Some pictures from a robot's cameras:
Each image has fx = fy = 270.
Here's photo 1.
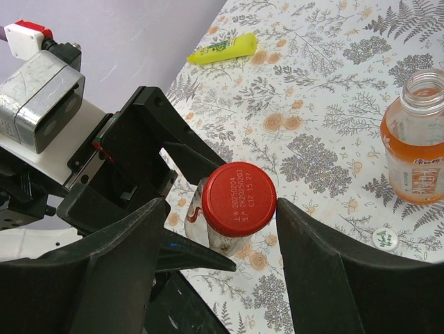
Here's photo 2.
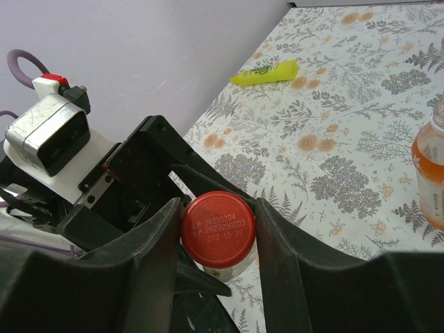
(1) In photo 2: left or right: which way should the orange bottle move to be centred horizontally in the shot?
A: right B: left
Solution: B
